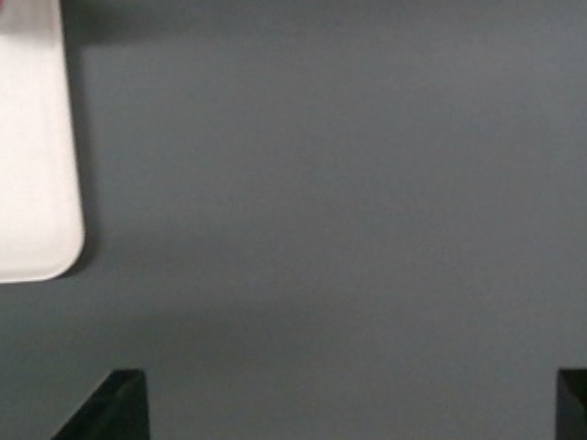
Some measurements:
Q: How much distance separates the camera from point (200, 320) (centimetres)? Format: JSON
A: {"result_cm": 55.0}
Q: Estimate the camera's range to point (483, 69). (in centimetres) Format: JSON
A: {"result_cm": 49.3}
Q: Guess how far point (72, 168) is from the lens. (in centimetres) Format: JSON
A: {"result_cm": 53.0}
Q: Find the depth of point (15, 148). (in centimetres) Format: JSON
A: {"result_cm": 53.0}
Q: Tell me the distance from the viewpoint to point (54, 17). (in centimetres) Format: JSON
A: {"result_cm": 50.6}
Q: Would you say point (519, 421) lies more than 100 centimetres from where the camera is? Format: JSON
A: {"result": false}
Q: If I drew a straight line from point (200, 320) to point (483, 69), how long would it be (centimetres)? Format: JSON
A: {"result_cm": 28.4}
Q: So is point (370, 137) further from the camera than 30 centimetres, would you say? Format: JSON
A: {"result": true}
